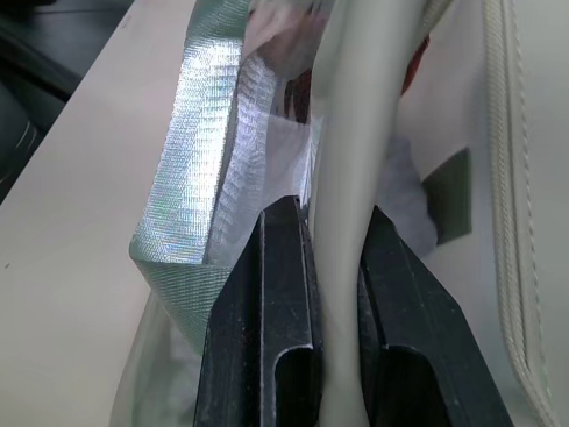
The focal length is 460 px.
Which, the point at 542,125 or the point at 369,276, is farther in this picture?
the point at 542,125

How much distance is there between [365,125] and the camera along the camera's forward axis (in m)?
0.070

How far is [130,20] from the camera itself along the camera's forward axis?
0.259 m

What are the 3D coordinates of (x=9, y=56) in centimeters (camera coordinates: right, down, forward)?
(-49.7, -28.4, 79.3)

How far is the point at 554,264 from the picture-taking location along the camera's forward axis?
0.081m

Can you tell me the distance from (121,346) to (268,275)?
156mm

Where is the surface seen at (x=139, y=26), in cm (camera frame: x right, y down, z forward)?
(-8.5, -11.0, 25.9)

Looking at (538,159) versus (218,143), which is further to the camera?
(218,143)

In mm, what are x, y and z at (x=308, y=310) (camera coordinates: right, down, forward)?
(3, 13, 63)

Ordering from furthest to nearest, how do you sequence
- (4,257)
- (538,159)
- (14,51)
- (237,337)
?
1. (14,51)
2. (4,257)
3. (538,159)
4. (237,337)

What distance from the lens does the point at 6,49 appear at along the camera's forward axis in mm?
794

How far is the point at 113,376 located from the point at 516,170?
0.175 meters

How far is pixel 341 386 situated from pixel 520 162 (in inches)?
2.14

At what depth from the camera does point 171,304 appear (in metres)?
0.113

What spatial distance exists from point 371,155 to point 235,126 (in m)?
0.070

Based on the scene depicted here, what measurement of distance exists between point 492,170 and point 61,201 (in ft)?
0.619

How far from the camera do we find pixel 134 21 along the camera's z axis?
25.9 cm

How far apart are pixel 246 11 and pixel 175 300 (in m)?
0.095

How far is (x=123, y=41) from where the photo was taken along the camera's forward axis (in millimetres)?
252

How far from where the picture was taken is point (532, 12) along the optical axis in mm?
92

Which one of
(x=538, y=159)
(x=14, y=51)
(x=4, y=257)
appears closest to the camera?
(x=538, y=159)

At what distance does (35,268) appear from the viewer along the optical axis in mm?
197

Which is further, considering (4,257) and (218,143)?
(4,257)
